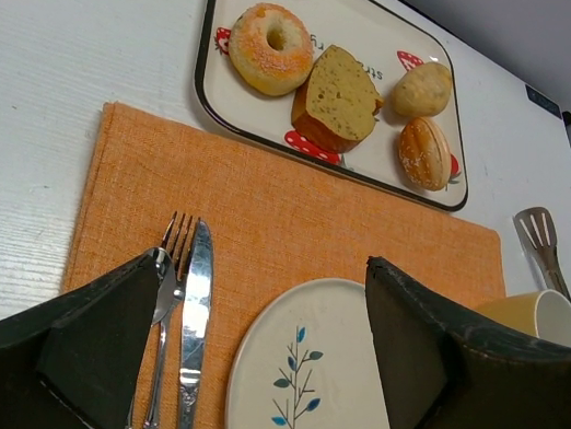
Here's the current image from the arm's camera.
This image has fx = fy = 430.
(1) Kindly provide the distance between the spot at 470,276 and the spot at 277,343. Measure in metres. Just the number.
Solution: 0.265
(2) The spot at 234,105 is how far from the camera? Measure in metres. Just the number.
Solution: 0.392
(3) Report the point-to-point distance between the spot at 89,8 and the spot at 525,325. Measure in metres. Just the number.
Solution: 0.449
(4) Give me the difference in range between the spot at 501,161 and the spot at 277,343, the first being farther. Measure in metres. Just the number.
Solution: 0.303
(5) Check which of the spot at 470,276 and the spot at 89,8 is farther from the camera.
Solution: spot at 470,276
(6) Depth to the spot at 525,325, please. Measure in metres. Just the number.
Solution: 0.363
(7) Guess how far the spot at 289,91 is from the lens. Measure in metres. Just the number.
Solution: 0.417
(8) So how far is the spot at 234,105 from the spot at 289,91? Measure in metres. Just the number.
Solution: 0.060
